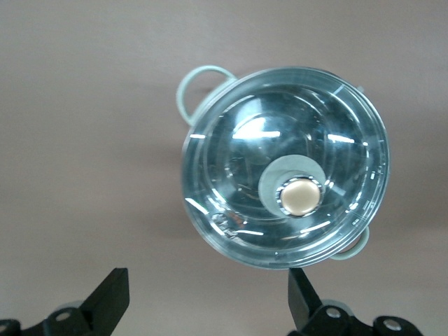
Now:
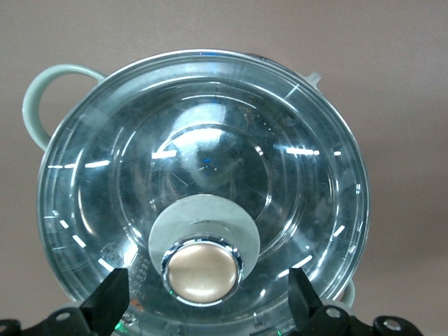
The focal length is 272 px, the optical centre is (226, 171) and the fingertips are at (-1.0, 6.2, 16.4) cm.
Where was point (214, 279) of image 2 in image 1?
[308, 201]
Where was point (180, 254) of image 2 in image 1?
[290, 185]
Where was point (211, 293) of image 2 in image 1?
[305, 209]
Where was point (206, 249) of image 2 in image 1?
[305, 183]
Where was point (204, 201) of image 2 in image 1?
[298, 158]
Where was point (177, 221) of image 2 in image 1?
[281, 169]
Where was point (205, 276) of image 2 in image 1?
[303, 199]
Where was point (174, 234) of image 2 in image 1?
[279, 176]
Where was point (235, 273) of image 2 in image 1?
[319, 198]
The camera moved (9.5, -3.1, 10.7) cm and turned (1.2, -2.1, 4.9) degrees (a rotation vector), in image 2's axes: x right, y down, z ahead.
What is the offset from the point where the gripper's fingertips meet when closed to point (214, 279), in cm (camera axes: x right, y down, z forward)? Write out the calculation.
Same point in image 1: (308, 201)
Lens distortion: small
Without the rotation = (308, 201) rotated by (-1.2, 2.1, -4.9) degrees = (322, 200)
Disparity in x = 322 - 214 = 108 px
Pixels from centre = 322 - 226 = 96 px
Depth = (focal length × move right - pixels from centre × move ahead) / disparity = (272 × 9.5 - 96 × 10.7) / 108 = (2584 - 1027.2) / 108 = 1556.8 / 108 = 14.4 cm
Right of the camera = (x - centre x) × depth / focal length = (214 - 226) × 14.4 / 272 = -0.6 cm
Down from the camera = (y - centre y) × depth / focal length = (279 - 171) × 14.4 / 272 = 5.7 cm
Offset = (right, down, depth) - fingertips = (-0.6, 5.7, 14.4) - (-1.0, 6.2, 16.4) = (0.4, -0.5, -2.0) cm
Between the fingers? yes
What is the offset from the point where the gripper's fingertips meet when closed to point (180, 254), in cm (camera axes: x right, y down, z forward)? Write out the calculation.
Same point in image 1: (290, 185)
Lens distortion: small
Without the rotation = (290, 185) rotated by (-1.2, 2.1, -4.9) degrees = (302, 185)
Disparity in x = 302 - 180 = 122 px
Pixels from centre = 302 - 226 = 76 px
Depth = (focal length × move right - pixels from centre × move ahead) / disparity = (272 × 9.5 - 76 × 10.7) / 122 = (2584 - 813.2) / 122 = 1770.8 / 122 = 14.5 cm
Right of the camera = (x - centre x) × depth / focal length = (180 - 226) × 14.5 / 272 = -2.5 cm
Down from the camera = (y - centre y) × depth / focal length = (254 - 171) × 14.5 / 272 = 4.4 cm
Offset = (right, down, depth) - fingertips = (-2.5, 4.4, 14.5) - (-1.0, 6.2, 16.4) = (-1.5, -1.8, -1.9) cm
Between the fingers? no
